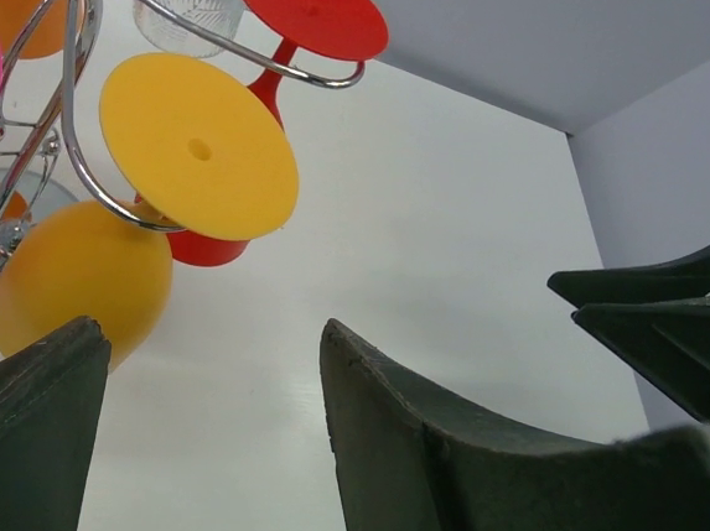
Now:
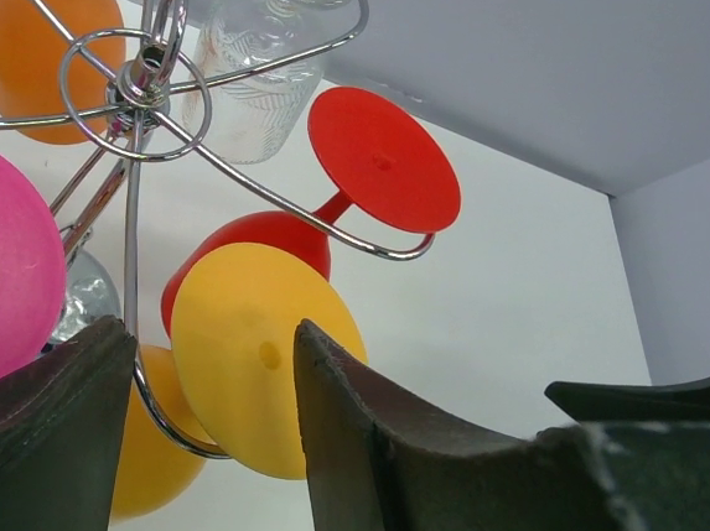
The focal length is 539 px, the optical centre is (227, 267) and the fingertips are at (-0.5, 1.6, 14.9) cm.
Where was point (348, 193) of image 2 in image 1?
[286, 36]
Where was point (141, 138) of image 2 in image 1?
out of view
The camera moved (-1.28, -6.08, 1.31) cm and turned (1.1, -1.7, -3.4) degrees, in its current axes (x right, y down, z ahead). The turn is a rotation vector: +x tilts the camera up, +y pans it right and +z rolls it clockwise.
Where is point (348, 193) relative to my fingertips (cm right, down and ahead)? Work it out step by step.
Same point in image 1: (286, 36)
Lens distortion: small
With the camera's turn undone = (286, 36) rotated by (-1.1, 1.7, 3.4) degrees = (315, 52)
Disparity in y = 52 - 193 = -141 px
Pixels from centre = 52 - 267 = -215 px
Depth = (focal length · move down - pixels from centre · move ahead) / disparity = (539 · (-6.08) - (-215) · 1.31) / (-141) = (-3277.12 - (-281.65)) / (-141) = -2995.47 / (-141) = 21.2 cm
Right of the camera = (x - centre x) · depth / focal length = (348 - 227) · 21.2 / 539 = 4.8 cm
Down from the camera = (y - centre y) · depth / focal length = (193 - 267) · 21.2 / 539 = -2.9 cm
Offset = (right, down, depth) - fingertips = (4.8, -2.9, 21.2) - (-0.5, 1.6, 14.9) = (5.3, -4.5, 6.3) cm
Would closing now pinch that exact spot? no
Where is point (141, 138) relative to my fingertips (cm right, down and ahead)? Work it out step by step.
Same point in image 1: out of view, so can't triangulate
Estimated depth ≈ 19.5 cm
Right of the camera = (x - centre x) · depth / focal length = (141 - 227) · 19.5 / 539 = -3.1 cm
Down from the camera = (y - centre y) · depth / focal length = (138 - 267) · 19.5 / 539 = -4.7 cm
Offset = (right, down, depth) - fingertips = (-3.1, -4.7, 19.5) - (-0.5, 1.6, 14.9) = (-2.6, -6.3, 4.6) cm
Would closing now pinch that exact spot? no
